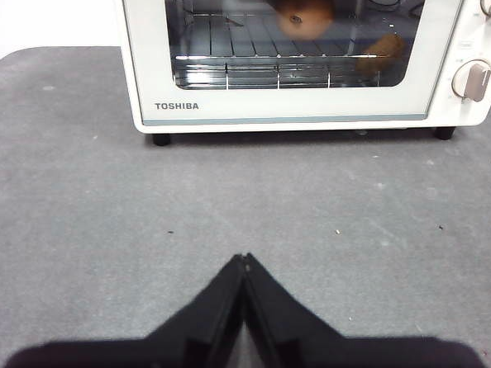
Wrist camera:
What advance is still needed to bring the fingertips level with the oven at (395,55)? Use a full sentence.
Looking down the gripper's axis, the fingertips are behind the oven at (395,55) by 27.5 cm.
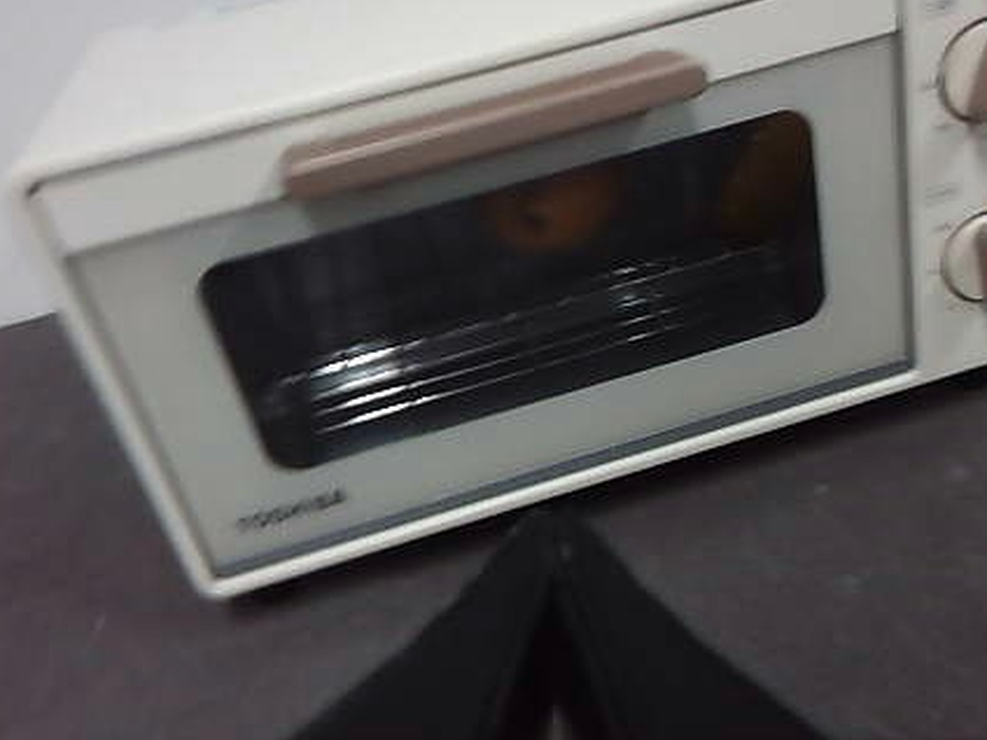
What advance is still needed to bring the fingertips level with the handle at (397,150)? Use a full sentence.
Looking down the gripper's axis, the fingertips are behind the handle at (397,150) by 21.7 cm.
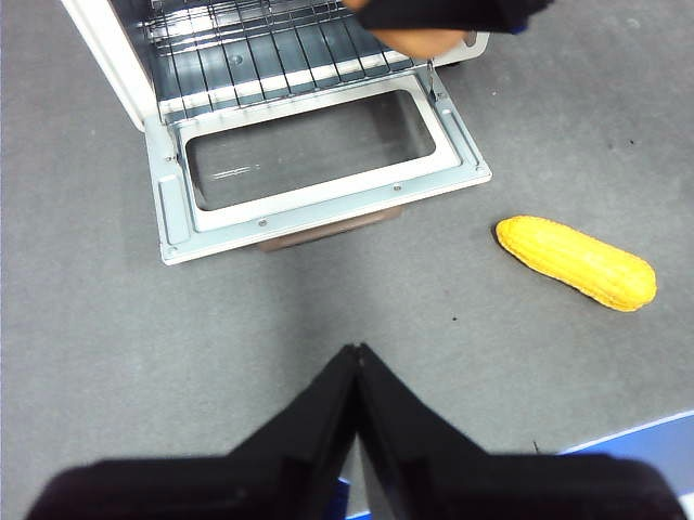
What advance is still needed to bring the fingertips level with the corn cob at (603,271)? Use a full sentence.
Looking down the gripper's axis, the fingertips are behind the corn cob at (603,271) by 26.9 cm.
